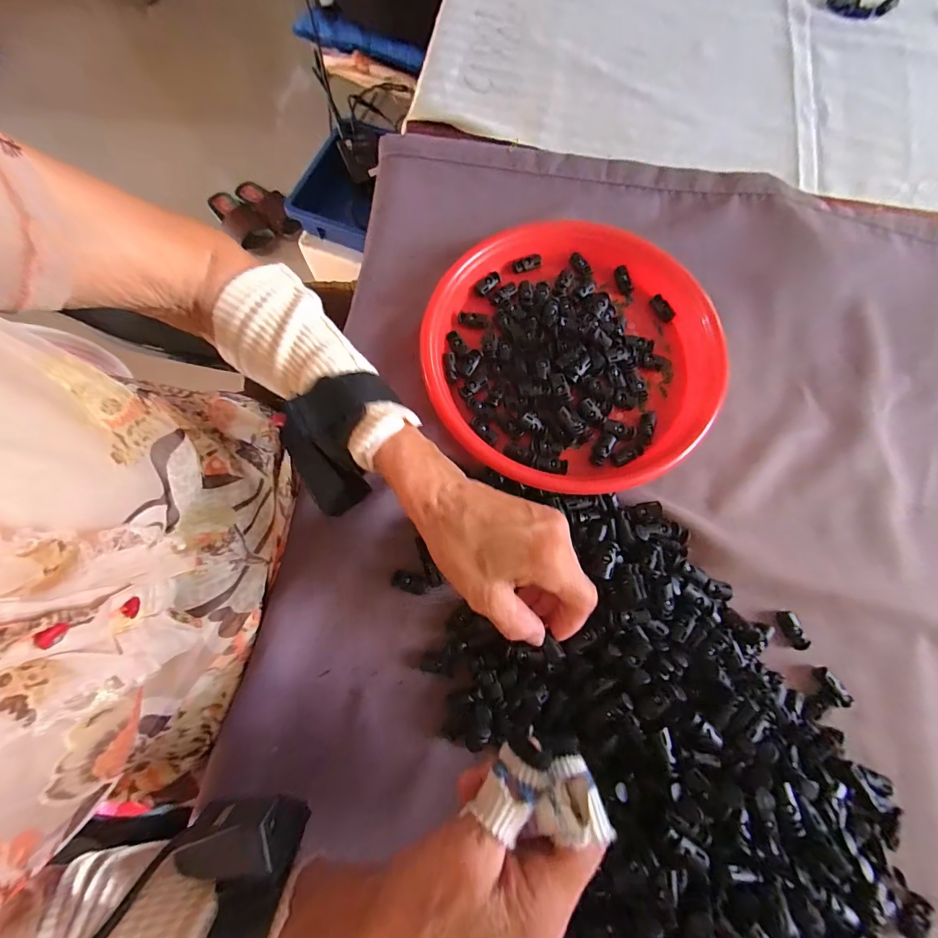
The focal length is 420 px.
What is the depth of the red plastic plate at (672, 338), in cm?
36.9
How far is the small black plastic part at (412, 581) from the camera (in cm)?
33.0
